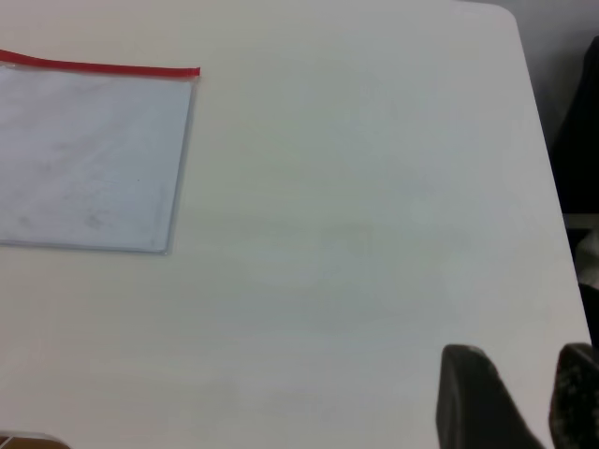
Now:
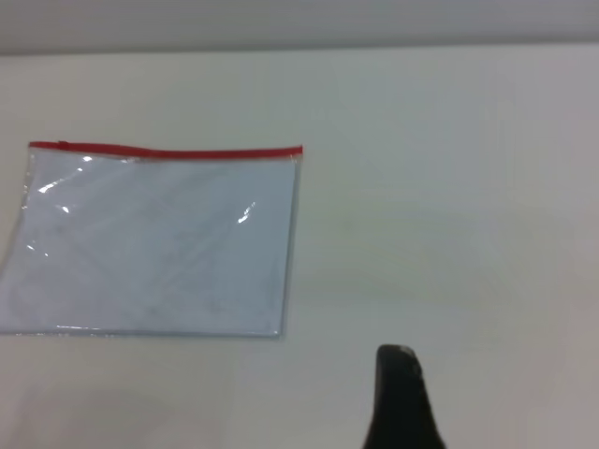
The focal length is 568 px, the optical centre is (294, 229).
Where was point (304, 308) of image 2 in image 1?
[192, 225]
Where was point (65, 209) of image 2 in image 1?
out of view
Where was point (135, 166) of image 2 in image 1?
[15, 71]
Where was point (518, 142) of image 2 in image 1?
[411, 88]
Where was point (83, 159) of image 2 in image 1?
out of view
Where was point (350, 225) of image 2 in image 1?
[245, 150]
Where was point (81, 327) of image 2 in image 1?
out of view
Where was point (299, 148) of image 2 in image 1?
[197, 69]
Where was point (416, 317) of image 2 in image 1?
[304, 239]
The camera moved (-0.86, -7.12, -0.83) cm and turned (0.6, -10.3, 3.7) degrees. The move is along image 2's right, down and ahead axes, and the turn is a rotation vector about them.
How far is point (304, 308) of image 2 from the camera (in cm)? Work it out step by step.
Same point in image 1: (192, 225)
Lens distortion: small
With the camera's turn undone = (192, 225) rotated by (-0.6, 10.3, -3.7) degrees = (295, 234)
Parallax in y = 234 - 308 = -74 px
Pixels from centre = 234 - 229 = 5 px
Depth = (focal length * move down - pixels from centre * move ahead) / parallax = (568 * (-7.12) - 5 * (-0.83)) / (-74) = (-4044.16 - (-4.15)) / (-74) = -4040.01 / (-74) = 54.6 cm
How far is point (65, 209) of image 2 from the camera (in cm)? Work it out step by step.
Same point in image 1: out of view, so can't triangulate
Depth by eye ≈ 64.8 cm
